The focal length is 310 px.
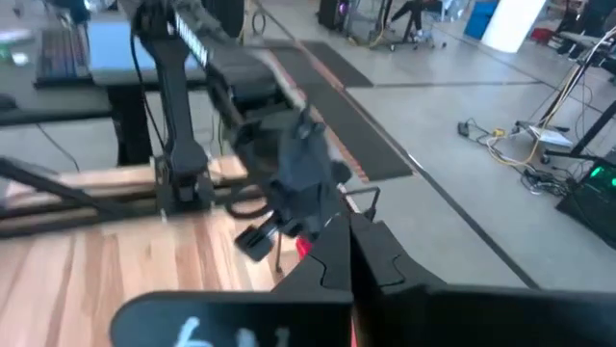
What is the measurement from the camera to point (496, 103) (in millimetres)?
3896

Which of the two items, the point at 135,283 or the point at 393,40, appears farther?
the point at 393,40

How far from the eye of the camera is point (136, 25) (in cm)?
47.8

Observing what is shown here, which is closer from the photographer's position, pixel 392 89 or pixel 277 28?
pixel 392 89

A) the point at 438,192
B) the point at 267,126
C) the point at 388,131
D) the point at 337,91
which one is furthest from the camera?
the point at 337,91

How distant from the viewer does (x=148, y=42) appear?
493 millimetres

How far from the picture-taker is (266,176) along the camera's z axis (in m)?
0.37

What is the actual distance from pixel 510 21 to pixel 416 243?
16.292 ft

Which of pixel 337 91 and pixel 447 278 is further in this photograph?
pixel 337 91

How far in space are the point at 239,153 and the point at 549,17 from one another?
6905mm

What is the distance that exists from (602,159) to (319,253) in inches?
119.16

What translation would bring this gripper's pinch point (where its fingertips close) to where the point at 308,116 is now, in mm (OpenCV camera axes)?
(-14, -78, 210)

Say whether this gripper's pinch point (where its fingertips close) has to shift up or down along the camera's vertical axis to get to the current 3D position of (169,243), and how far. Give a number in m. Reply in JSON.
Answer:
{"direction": "down", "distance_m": 0.128}

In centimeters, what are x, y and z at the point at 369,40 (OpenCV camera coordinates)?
(90.9, -212.1, 493.6)

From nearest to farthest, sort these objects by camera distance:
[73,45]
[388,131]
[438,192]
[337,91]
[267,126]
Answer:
[267,126], [73,45], [438,192], [388,131], [337,91]

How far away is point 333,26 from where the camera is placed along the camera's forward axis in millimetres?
4991

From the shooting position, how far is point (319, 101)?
10.455 ft

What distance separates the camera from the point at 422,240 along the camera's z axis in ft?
6.39

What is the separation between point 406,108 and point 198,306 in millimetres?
3594

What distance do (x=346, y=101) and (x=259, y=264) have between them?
2841mm

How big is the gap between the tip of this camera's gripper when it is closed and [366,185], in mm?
2204

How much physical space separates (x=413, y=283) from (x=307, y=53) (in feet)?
14.89

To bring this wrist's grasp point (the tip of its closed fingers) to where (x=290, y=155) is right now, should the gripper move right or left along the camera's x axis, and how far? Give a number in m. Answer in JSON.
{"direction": "left", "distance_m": 0.032}

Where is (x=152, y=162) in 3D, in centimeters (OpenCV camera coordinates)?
(-42.1, -3.2, 81.8)

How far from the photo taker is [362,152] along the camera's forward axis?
2595mm

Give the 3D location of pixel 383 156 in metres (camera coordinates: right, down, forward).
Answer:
(0.599, -0.149, 2.609)

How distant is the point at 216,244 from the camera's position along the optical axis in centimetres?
67.3
